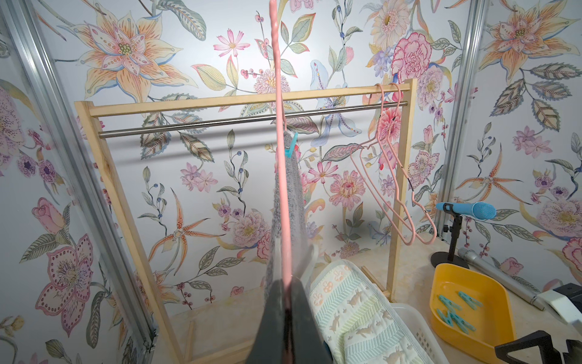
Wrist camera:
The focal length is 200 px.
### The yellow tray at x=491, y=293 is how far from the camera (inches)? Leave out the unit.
23.7

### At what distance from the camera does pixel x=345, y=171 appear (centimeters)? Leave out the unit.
72.0

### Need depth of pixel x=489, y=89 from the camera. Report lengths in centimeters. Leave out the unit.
70.9

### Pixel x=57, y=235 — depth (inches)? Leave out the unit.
15.6

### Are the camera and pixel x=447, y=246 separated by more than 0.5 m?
yep

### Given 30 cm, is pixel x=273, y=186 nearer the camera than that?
nope

